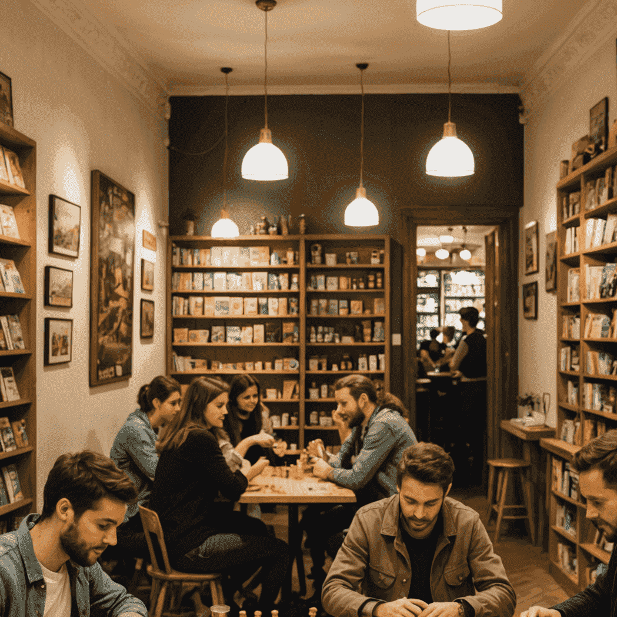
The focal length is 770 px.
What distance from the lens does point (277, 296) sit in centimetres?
783

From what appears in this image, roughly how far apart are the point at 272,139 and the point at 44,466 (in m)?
4.22

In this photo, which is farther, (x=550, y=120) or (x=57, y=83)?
(x=550, y=120)

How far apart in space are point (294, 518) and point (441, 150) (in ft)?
8.69

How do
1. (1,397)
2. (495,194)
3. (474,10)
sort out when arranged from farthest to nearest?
(495,194) > (1,397) > (474,10)

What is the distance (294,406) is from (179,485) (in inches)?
147

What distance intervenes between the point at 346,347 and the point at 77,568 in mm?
5717

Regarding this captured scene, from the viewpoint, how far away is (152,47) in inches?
263

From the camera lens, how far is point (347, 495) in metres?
4.58

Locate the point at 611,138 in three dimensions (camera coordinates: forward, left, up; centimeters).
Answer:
(531, -210, 117)

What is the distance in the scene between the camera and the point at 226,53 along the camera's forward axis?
22.6ft

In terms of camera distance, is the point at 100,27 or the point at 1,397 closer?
the point at 1,397

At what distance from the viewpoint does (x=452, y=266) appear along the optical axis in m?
17.3

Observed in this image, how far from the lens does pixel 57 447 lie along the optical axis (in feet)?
16.7

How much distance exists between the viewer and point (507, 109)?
7.78 meters

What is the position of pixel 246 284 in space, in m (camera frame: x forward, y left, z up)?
(7.81, 0.63, 0.24)

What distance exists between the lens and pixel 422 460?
263 centimetres

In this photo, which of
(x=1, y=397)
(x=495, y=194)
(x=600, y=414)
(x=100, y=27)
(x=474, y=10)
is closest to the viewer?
(x=474, y=10)

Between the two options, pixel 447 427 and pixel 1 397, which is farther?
pixel 447 427

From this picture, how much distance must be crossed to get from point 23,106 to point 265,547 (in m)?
2.96

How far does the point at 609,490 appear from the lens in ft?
7.36

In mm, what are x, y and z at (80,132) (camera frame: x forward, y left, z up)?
(5629, 1646, 1270)

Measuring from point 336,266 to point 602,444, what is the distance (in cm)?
557
